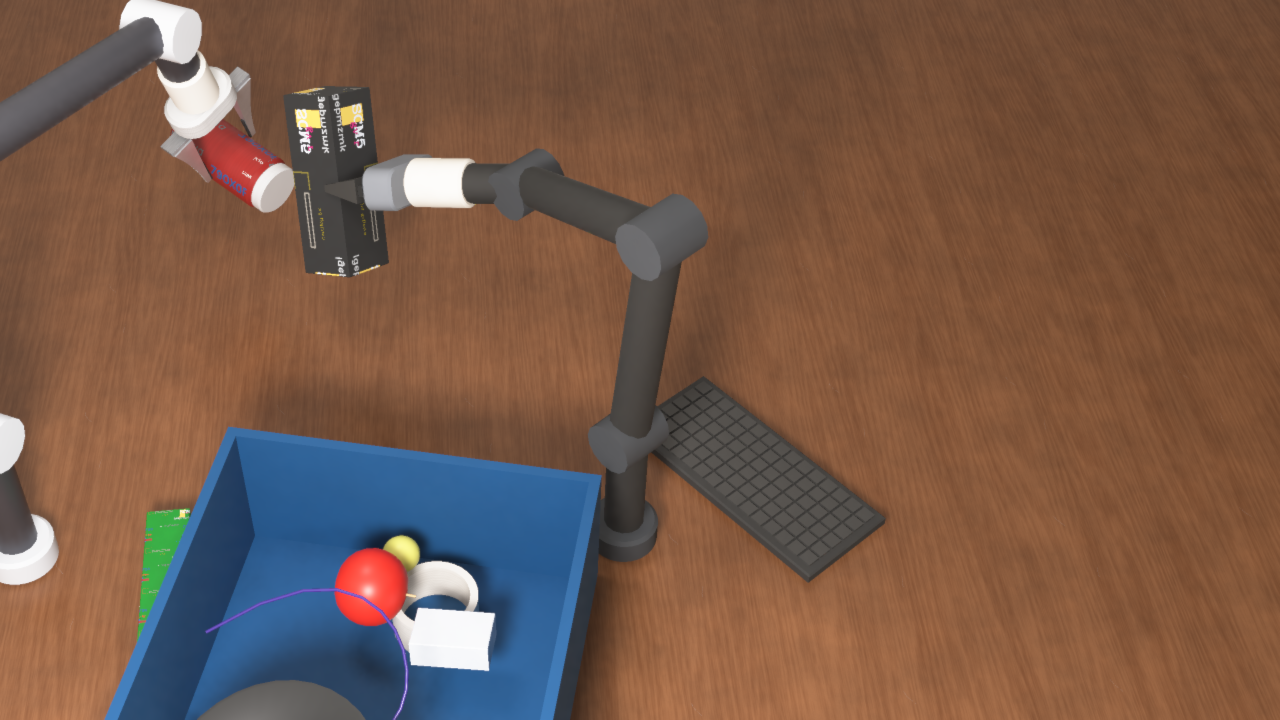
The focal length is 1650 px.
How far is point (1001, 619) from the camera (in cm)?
182.4
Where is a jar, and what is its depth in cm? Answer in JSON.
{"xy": [245, 167], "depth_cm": 199.3}
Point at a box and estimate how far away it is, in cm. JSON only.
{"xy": [330, 158], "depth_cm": 188.4}
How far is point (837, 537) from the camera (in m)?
1.874
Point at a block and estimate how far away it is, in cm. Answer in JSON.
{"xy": [453, 639], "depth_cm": 166.6}
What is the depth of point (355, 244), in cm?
192.3
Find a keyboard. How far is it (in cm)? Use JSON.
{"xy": [762, 480], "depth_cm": 192.9}
